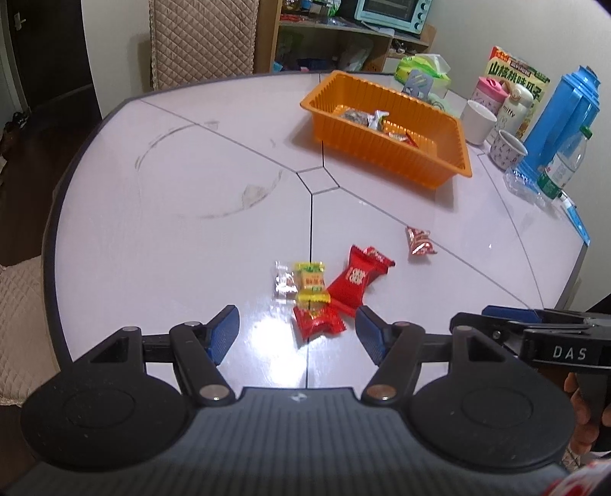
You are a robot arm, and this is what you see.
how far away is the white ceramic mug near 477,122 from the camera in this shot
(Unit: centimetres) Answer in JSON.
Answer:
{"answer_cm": 51.8}
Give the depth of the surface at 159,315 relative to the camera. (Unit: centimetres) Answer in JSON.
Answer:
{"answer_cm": 25.2}
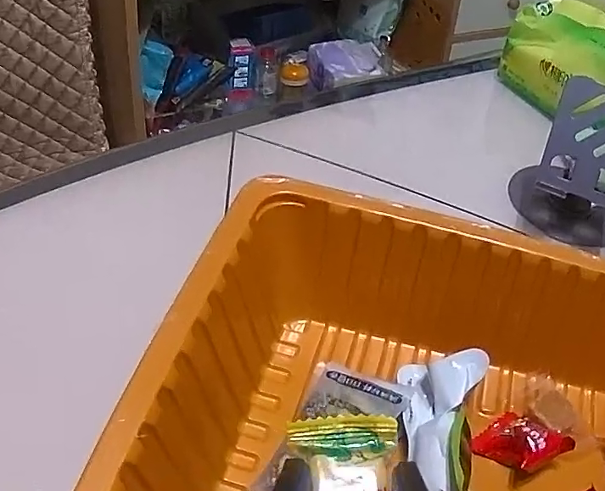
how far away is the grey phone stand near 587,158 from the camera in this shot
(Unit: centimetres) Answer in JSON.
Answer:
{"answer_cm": 36.9}
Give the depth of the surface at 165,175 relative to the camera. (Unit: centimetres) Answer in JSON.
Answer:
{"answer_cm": 41.8}
